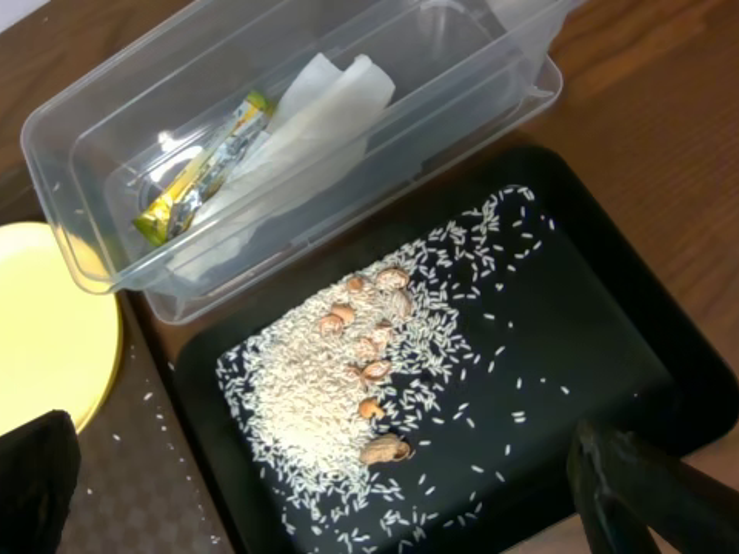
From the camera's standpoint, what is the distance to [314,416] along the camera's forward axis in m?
0.322

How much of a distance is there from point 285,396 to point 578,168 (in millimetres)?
243

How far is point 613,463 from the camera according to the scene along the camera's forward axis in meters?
0.086

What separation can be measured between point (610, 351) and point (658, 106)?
6.48 inches

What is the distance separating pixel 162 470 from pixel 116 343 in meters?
0.092

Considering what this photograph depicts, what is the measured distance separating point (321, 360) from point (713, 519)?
0.274 meters

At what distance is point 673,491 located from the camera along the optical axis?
7.3 cm

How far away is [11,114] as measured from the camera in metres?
0.410

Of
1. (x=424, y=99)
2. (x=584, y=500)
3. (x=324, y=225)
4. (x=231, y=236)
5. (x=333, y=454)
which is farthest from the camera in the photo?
(x=324, y=225)

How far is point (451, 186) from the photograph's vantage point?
1.121 feet

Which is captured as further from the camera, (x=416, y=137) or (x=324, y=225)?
(x=324, y=225)

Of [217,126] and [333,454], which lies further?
[217,126]

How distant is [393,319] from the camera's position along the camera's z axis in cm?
33.0

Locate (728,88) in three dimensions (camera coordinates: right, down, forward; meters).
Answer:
(0.227, -0.120, 0.341)

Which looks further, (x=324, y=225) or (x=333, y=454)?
(x=324, y=225)

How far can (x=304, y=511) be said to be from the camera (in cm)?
31.3

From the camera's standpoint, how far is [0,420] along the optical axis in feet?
1.126

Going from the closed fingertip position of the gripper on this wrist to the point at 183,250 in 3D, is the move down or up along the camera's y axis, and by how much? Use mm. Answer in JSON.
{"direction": "up", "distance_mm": 49}

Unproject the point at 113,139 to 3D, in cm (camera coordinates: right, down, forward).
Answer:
(-17.6, -9.5, 32.5)

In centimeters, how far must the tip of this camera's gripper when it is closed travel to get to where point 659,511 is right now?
5.5

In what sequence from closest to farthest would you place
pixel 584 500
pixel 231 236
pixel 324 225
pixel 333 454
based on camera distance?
pixel 584 500, pixel 231 236, pixel 333 454, pixel 324 225

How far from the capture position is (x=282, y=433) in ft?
1.060

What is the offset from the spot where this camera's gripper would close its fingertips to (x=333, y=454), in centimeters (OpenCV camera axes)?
(-1.3, 7.8, 22.2)

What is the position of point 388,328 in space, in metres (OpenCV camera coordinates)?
(0.012, 0.034, 0.329)

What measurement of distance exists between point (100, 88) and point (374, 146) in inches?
6.77

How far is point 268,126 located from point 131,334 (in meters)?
0.180

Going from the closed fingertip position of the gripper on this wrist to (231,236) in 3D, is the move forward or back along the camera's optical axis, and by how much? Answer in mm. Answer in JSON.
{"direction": "forward", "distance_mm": 201}
